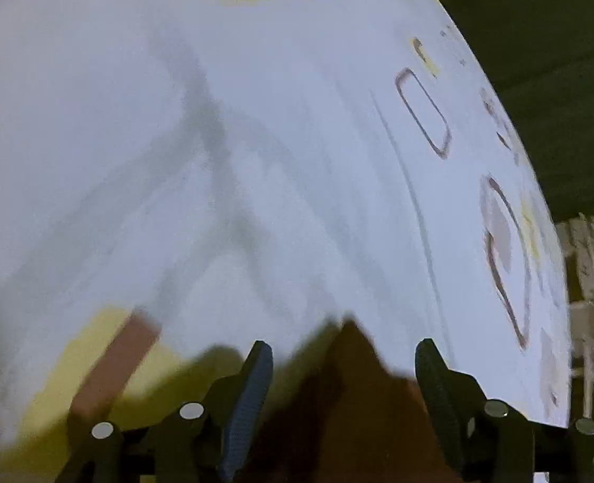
camera-to-point (362, 47) distance	28.3 cm
farther of point (272, 336) and point (449, 424)	point (272, 336)
relative depth point (581, 91) wrt point (518, 432)	133.6 cm
depth at point (260, 274)	14.9 cm
viewer distance to point (348, 11)	29.5 cm
direct distance point (518, 432)–point (348, 11)	39.1 cm
distance between point (260, 274) and point (272, 336)	2.9 cm
